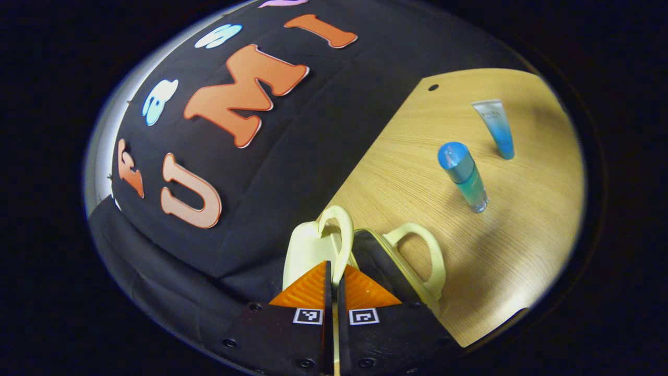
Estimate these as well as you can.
**Question:** depth from camera for point (440, 245)
Tell me briefly.
**Answer:** I'd estimate 247mm.

**Question:** Is the bottle @ (464, 177) or is point (404, 95) the farther one from the camera? Tell me briefly.
**Answer:** Farther: point (404, 95)

**Question:** Tell me the distance from the camera to point (353, 307). Tell me briefly.
**Answer:** Point (353, 307) sits about 69mm away.

